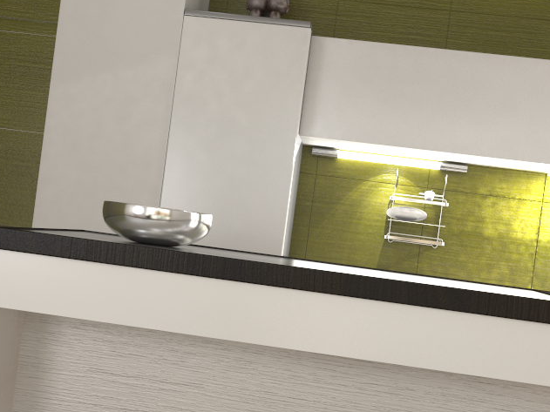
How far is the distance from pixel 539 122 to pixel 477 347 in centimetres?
173

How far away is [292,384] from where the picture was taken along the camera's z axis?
2.02 meters

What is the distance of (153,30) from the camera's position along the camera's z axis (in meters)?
3.27

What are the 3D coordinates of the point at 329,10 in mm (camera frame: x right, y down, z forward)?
(258, -922, 3678)

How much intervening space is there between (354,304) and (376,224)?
1.83m

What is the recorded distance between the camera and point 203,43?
325cm

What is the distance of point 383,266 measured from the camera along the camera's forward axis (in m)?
3.60

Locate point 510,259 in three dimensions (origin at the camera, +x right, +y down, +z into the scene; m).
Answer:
(1.08, 0.24, 3.55)

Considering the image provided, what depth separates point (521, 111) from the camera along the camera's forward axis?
325cm

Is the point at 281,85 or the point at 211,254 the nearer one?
the point at 211,254

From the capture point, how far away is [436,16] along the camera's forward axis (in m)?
3.63

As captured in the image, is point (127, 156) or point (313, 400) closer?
point (313, 400)

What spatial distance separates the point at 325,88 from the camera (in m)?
3.33

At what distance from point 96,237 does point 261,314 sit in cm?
60

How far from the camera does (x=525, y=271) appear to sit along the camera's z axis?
3544mm

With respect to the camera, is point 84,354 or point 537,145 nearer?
point 84,354

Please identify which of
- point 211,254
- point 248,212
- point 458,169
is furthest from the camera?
point 458,169

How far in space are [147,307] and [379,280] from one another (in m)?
0.56

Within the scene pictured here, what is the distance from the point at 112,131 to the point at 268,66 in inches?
28.0

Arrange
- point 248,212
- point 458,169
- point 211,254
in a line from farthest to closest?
point 458,169
point 248,212
point 211,254

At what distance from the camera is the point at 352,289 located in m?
1.81

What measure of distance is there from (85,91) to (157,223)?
1431 millimetres

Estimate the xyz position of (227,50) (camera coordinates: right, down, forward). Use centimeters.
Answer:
(-20, -64, 324)
